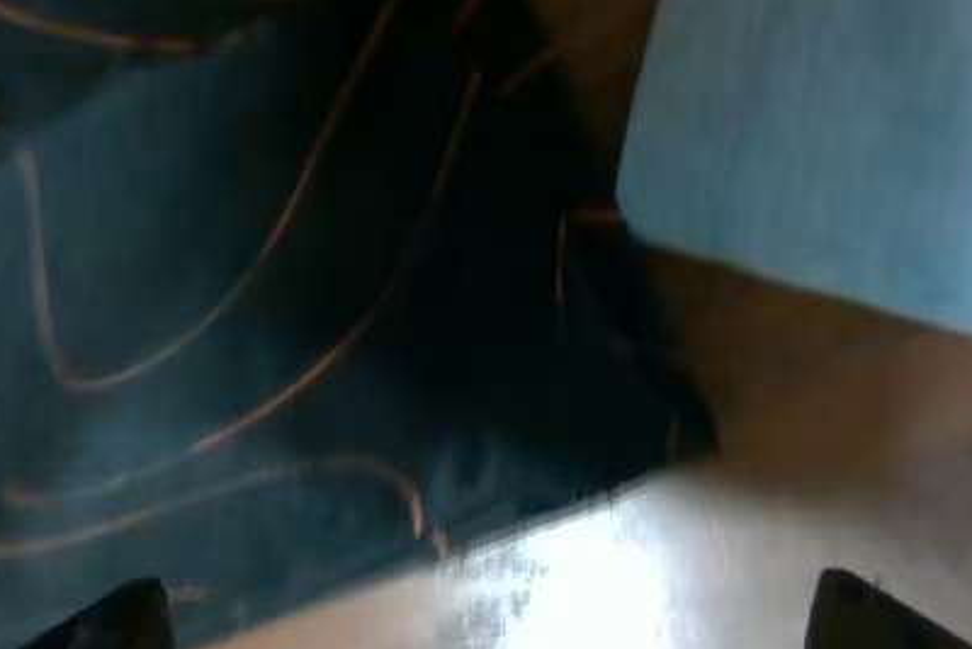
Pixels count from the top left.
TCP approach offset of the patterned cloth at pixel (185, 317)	1.7 inches
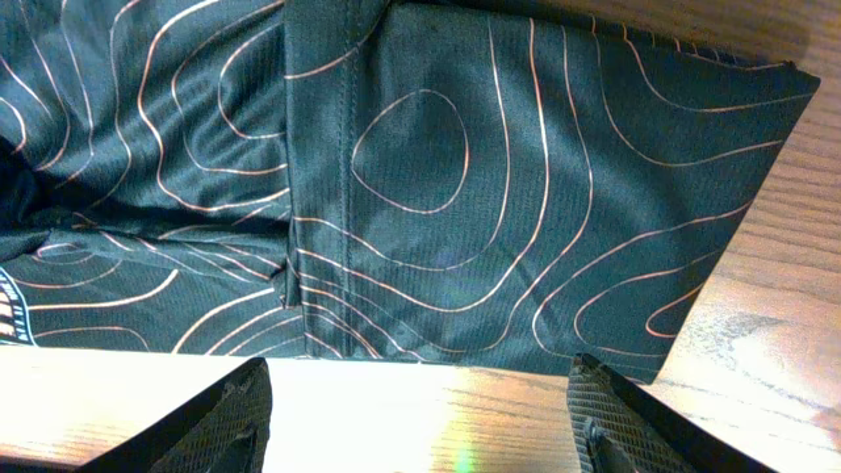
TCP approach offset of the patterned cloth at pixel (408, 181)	3.2 inches
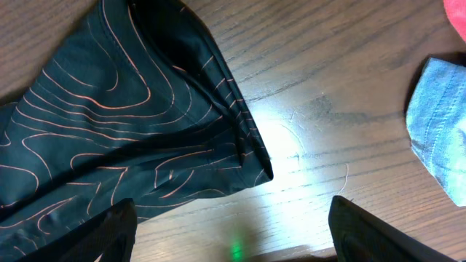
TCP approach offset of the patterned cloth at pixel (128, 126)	3.1 inches
